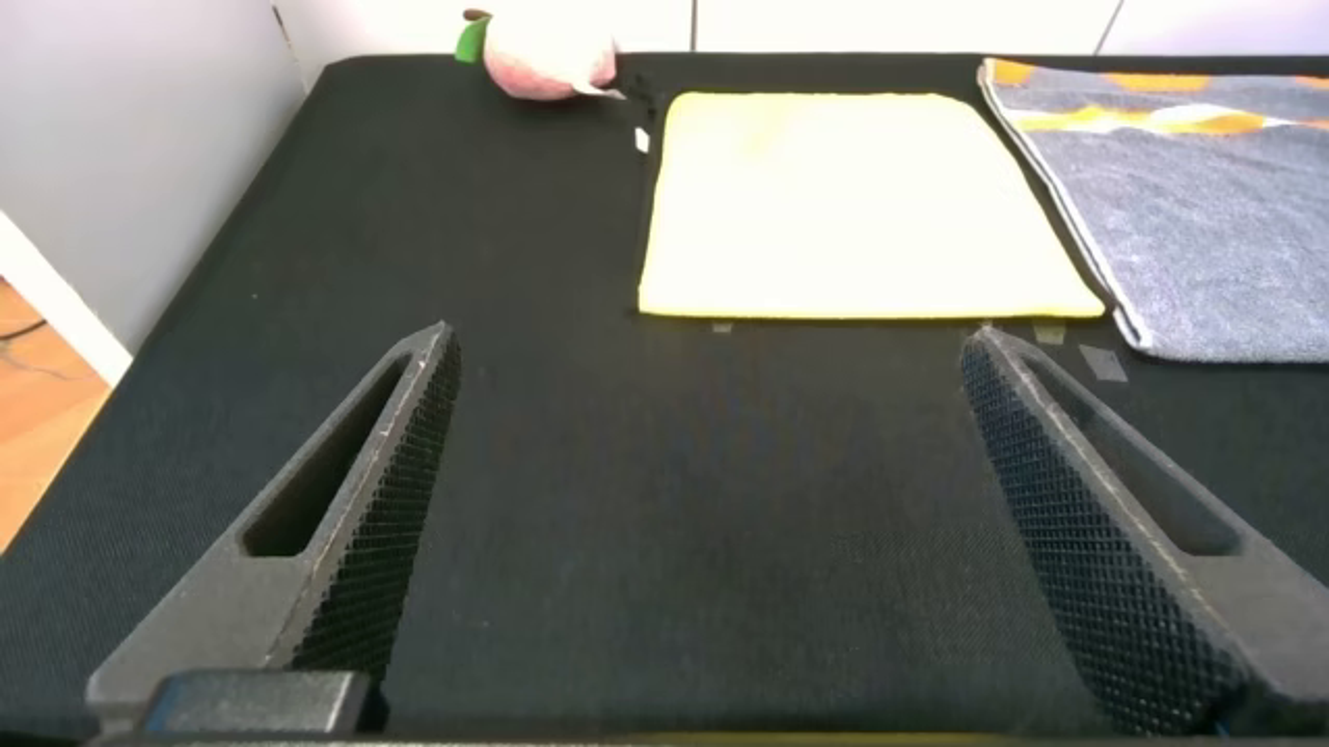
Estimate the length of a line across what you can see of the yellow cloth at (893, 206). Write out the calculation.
Physical size ≈ 28.1 cm
Edges: (655, 206), (1039, 206)
Size in the image = 1039 - 655 = 384 px
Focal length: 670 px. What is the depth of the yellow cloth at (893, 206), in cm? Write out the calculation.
Distance from the camera = focal length * physical size / size in the image = 670 * 28.1 / 384 = 49.0 cm
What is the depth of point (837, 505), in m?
0.34
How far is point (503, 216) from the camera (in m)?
0.49
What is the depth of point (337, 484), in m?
0.09
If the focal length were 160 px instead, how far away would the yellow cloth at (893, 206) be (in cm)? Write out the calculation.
Distance from the camera = focal length * physical size / size in the image = 160 * 28.1 / 384 = 11.7 cm
